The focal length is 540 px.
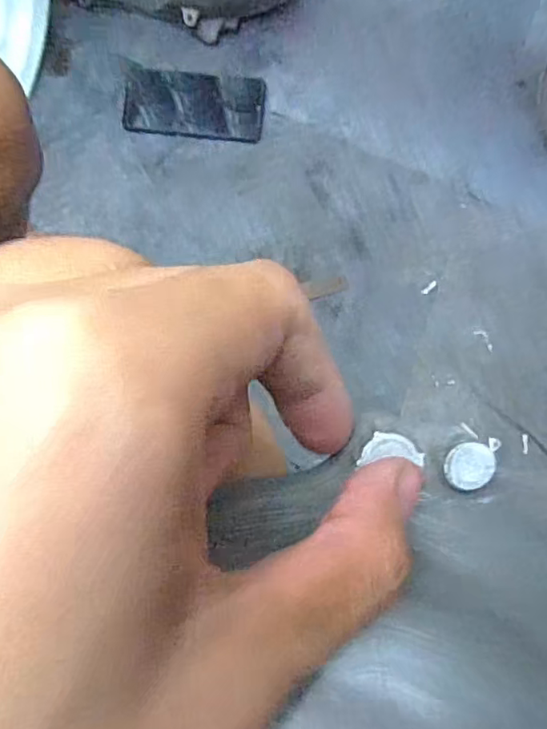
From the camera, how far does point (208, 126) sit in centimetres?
66.7

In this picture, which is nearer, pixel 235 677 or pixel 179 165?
pixel 235 677

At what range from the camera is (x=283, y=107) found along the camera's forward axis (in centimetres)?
67.8

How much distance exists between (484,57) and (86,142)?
49.3 cm

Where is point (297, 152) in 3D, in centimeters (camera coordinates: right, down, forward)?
(2.8, -25.4, 67.4)

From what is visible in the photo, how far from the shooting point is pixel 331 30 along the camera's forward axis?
690 millimetres

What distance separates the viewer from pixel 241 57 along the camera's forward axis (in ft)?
2.237

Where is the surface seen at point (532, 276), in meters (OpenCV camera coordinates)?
(0.305, -0.103, 0.667)

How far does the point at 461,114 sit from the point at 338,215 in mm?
195

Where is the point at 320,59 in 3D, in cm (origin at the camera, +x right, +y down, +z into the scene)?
(5.6, -36.9, 68.6)

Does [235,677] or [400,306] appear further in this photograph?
[400,306]

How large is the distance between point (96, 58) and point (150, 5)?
3.41 inches

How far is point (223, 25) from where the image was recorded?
2.180 feet

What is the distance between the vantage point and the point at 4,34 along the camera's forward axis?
2.054 ft

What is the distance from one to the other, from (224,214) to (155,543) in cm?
63.0

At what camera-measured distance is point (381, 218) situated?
26.26 inches

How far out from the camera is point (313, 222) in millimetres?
666

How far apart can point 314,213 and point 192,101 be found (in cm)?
19.9

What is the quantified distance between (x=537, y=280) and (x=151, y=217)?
0.462 m

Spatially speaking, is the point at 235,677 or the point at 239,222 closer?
the point at 235,677

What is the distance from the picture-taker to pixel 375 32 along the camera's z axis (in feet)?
2.267
